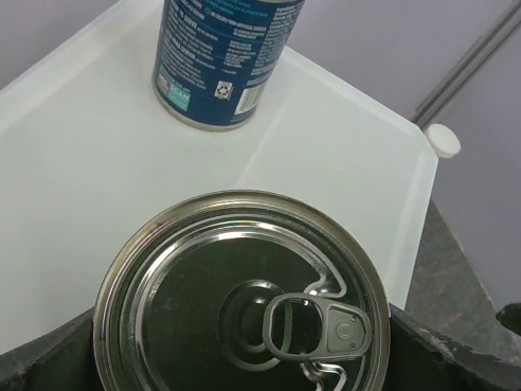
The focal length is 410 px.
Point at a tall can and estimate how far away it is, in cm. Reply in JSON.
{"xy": [219, 47], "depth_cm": 24.6}
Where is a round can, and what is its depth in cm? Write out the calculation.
Location: (240, 387)
Edges: (93, 338), (389, 338)
Span in pixels = 389 - 93 = 296 px
True span ≈ 8.3 cm
Depth = focal length × true span / span in pixels = 410 × 8.3 / 296 = 11.5 cm
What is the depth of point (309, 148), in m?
0.332
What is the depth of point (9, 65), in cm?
43.3
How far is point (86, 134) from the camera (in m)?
0.268
